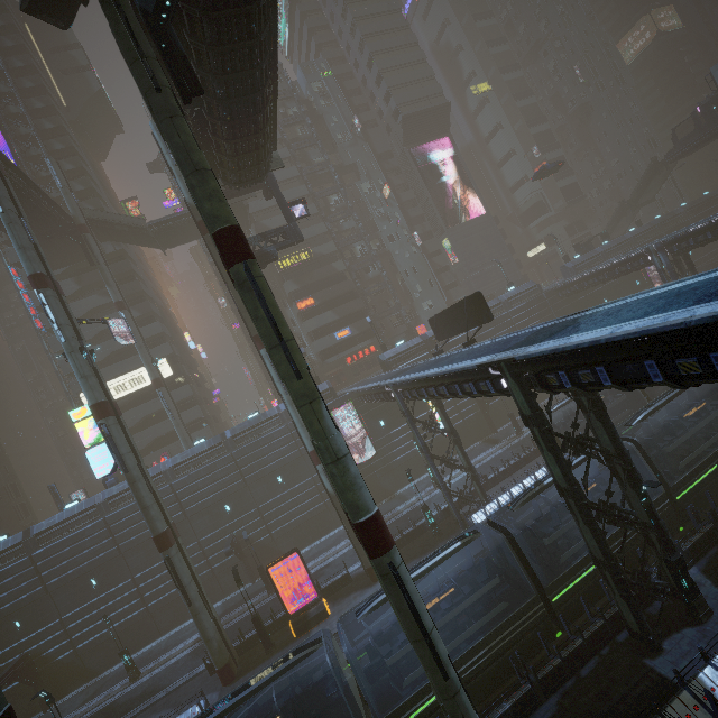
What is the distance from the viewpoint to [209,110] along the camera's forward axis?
1756 cm

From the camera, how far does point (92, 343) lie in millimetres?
45500

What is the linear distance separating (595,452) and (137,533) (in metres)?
37.2

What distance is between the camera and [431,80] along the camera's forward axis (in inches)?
2244

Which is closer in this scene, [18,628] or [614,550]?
[614,550]

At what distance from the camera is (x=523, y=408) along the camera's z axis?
44.7ft

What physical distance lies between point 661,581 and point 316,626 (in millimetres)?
19565

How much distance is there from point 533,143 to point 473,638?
8356 cm

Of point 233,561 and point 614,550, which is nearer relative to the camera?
point 614,550

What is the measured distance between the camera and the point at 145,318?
47.3m

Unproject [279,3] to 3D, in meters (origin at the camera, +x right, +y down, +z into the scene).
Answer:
(-14.09, -63.24, 63.94)

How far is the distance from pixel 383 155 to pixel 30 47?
51.9m

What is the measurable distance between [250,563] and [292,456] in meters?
10.8

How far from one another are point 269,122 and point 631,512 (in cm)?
2505

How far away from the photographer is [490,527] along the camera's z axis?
54.2 feet

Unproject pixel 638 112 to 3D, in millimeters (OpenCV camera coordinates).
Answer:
(58477, -51445, 75000)

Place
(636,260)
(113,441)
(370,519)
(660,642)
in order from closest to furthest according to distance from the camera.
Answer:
(370,519) → (660,642) → (113,441) → (636,260)

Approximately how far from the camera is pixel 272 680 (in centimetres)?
1347

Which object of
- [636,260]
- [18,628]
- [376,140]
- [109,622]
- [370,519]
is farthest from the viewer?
[376,140]

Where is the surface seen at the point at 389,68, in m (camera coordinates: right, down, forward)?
(4.77, -44.81, 55.47)

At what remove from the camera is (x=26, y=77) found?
46.5m

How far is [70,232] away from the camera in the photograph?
38000 mm

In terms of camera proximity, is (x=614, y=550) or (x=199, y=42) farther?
(x=614, y=550)
